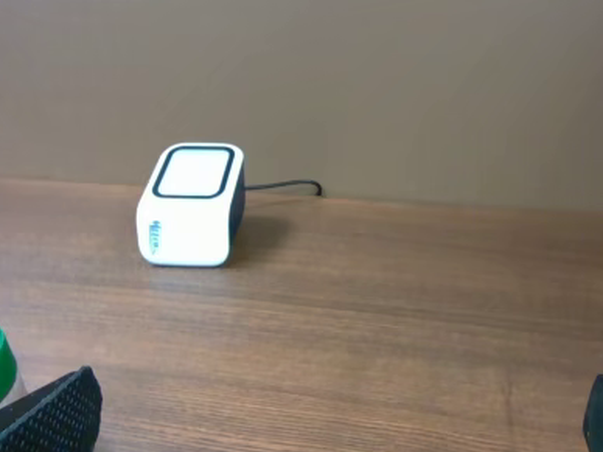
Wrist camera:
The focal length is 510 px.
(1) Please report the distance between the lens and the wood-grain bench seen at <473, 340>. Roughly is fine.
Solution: ~39 cm.
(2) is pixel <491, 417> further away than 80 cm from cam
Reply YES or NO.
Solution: NO.
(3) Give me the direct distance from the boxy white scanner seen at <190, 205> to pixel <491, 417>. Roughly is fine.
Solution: ~32 cm.
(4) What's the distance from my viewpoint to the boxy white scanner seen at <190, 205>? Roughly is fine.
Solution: ~49 cm.
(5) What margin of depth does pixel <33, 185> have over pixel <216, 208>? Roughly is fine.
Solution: ~23 cm.
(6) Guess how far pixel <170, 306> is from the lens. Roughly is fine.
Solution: ~45 cm.
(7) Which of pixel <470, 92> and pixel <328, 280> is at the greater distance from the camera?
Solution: Pixel <470, 92>.
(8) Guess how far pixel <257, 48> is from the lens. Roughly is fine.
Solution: ~59 cm.
